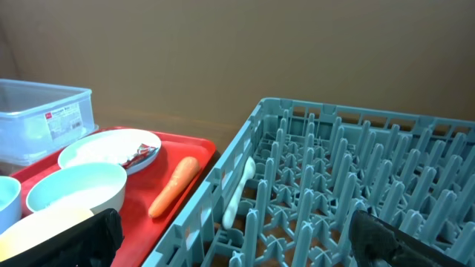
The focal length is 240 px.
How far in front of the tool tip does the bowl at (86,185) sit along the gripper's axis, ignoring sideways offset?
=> around 235 mm
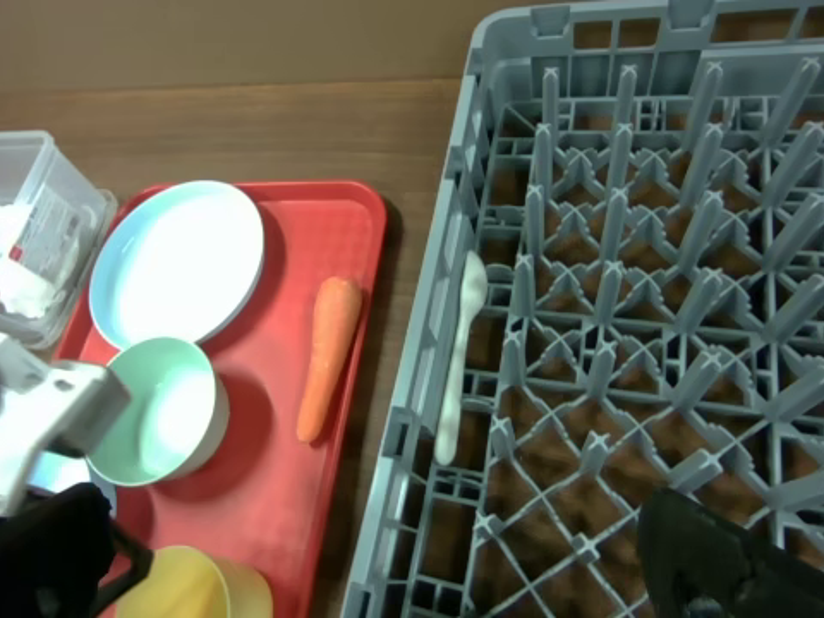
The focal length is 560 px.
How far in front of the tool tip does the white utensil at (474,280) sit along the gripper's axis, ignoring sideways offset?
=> around 304 mm
